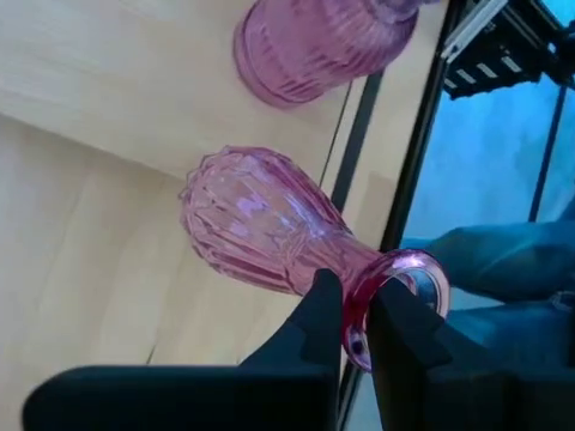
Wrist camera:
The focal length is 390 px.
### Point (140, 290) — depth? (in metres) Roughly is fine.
Approximately 0.36m.

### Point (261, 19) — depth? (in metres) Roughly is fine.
Approximately 0.22m.

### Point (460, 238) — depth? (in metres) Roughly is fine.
Approximately 1.00m.

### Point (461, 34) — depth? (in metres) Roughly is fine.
Approximately 0.50m.

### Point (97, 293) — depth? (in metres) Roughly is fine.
Approximately 0.35m.

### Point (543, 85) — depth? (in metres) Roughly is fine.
Approximately 1.96m.

